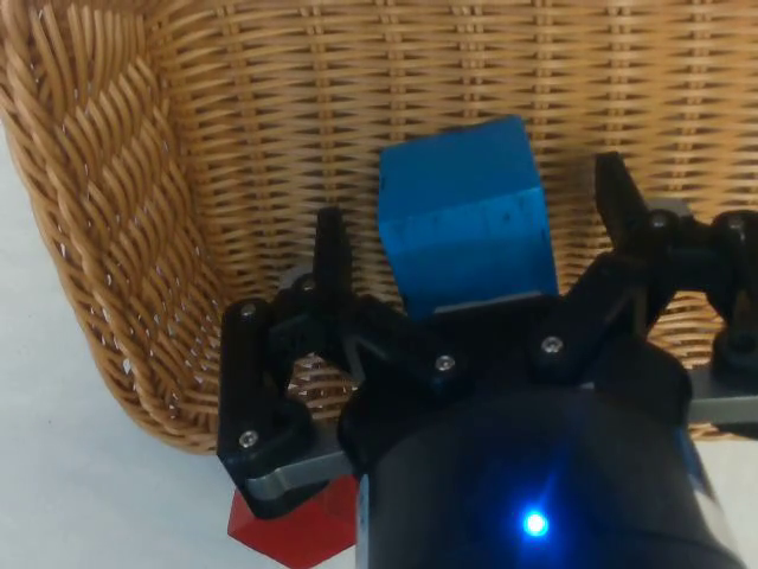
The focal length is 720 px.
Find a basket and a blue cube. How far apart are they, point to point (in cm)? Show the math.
Basket: pixel (142, 189), depth ≈ 24.3 cm
Blue cube: pixel (464, 219), depth ≈ 21.4 cm
Difference in the image plane ≈ 10.6 cm
Depth difference = 24.3 - 21.4 = 2.9 cm
Total distance = sqrt(difference in the image plane^2 + depth difference^2) = sqrt(10.6^2 + 2.9^2) = 11.0 cm
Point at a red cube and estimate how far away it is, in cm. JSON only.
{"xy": [290, 526], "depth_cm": 34.1}
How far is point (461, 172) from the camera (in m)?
0.225
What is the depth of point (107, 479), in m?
0.401
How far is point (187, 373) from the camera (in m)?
0.279
